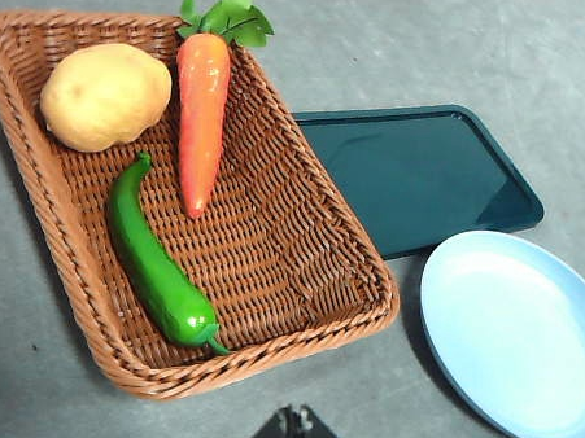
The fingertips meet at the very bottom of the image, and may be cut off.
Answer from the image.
Question: Sideways and up-down adjustment to point the claw at the carrot at x=238, y=21? Reply in plain English.
Answer: I'd say 4.3 cm left and 11.7 cm up.

Question: How far am I from the pepper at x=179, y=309, measured at the fingertips? Reply in plain English.
Answer: My estimate: 22.2 cm.

Question: Could you tell me how far to the left or right the brown wicker basket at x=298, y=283 is from the fingers? Reply in plain English.
Answer: Maybe 0.3 cm right.

Question: Going 21 cm along the direction the fingers point: short of the brown wicker basket still?
Answer: Yes.

Question: How far must the jaws travel forward to reach the level of the carrot at x=238, y=21? Reply in plain English.
Answer: The carrot at x=238, y=21: 37.8 cm.

